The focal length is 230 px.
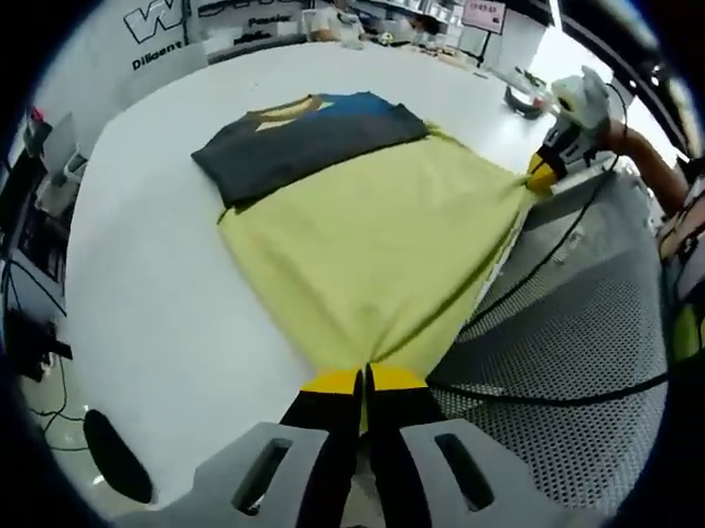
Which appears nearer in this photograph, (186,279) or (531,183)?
(186,279)

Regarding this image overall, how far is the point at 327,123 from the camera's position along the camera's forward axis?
0.290 metres

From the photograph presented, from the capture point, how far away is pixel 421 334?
14.1 cm

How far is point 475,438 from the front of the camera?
0.150ft

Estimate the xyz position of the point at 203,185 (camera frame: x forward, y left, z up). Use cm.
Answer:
(21.7, 17.9, 9.1)

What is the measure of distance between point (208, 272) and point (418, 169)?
0.797ft

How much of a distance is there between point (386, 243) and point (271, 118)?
0.917 ft

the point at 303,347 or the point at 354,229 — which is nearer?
the point at 303,347

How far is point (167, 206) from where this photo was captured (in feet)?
0.649

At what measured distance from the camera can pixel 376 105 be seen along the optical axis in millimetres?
337

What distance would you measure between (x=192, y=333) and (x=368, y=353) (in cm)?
13.9

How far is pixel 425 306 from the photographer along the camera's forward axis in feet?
0.497

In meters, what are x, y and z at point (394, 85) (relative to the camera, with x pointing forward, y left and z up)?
(0.443, -0.091, 0.435)

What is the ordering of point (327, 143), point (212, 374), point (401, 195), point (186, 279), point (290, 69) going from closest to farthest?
1. point (212, 374)
2. point (186, 279)
3. point (401, 195)
4. point (327, 143)
5. point (290, 69)

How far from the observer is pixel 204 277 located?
6.65 inches

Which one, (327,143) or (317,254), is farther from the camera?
(327,143)

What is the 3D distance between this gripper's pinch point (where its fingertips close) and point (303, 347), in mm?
42

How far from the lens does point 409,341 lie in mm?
138

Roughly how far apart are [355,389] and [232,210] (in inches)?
7.73

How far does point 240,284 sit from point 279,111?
29.5 centimetres

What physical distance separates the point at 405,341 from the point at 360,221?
0.352 feet

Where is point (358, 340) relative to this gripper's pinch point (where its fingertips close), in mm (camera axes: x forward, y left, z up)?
(9, -3, 5)

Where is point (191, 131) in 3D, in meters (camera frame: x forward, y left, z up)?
(0.275, 0.285, 0.226)

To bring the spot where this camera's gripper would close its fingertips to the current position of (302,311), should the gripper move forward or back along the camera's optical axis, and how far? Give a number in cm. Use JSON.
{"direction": "forward", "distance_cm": 2.5}

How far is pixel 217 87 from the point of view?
1.272 feet

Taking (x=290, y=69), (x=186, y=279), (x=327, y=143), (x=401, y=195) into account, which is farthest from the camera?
(x=290, y=69)

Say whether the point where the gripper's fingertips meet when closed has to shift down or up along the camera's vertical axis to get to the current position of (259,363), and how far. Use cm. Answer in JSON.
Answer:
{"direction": "down", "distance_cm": 2.1}
